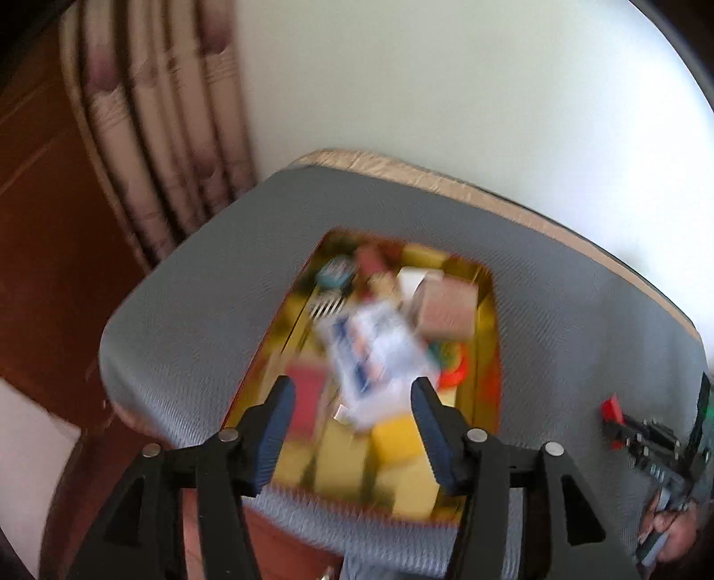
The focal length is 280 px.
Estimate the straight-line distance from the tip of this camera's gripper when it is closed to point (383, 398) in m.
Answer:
0.04

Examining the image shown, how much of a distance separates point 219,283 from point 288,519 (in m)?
0.27

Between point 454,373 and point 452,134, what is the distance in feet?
1.57

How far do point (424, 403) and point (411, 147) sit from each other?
570mm

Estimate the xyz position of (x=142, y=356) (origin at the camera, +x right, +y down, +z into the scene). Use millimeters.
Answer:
(-244, 58, 244)

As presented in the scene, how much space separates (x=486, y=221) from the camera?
42.3 cm

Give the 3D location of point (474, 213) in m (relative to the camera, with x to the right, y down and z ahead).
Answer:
(0.215, -0.165, 0.435)

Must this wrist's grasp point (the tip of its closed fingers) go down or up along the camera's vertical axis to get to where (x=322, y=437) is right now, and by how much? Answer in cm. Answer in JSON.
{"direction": "down", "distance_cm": 7.5}

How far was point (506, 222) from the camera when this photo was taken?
427 millimetres

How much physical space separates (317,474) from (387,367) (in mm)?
113

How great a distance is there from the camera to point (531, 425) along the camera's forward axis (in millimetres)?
220

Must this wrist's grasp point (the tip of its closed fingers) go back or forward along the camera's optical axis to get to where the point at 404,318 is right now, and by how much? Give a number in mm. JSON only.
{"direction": "forward", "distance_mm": 71}

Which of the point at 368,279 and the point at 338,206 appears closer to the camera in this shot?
the point at 368,279

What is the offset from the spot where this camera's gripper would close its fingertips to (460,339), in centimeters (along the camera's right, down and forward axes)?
(8.1, -1.0, 6.3)

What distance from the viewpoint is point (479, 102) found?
0.37 metres

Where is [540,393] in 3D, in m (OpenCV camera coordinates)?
(0.207, 0.097, 0.241)

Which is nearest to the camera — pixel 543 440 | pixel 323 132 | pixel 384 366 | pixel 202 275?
pixel 384 366

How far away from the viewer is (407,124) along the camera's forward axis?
472mm

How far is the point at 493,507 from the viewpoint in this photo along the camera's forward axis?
4.4cm

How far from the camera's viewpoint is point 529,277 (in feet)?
1.14

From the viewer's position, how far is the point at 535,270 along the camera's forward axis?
1.176 feet

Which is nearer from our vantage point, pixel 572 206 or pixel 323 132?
pixel 572 206

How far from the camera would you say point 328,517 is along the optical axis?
174 millimetres

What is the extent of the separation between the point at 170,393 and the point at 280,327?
14.4 cm

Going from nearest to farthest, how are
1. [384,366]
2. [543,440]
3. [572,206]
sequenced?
1. [384,366]
2. [543,440]
3. [572,206]

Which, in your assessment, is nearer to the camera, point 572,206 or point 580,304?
point 580,304

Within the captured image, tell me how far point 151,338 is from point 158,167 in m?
0.49
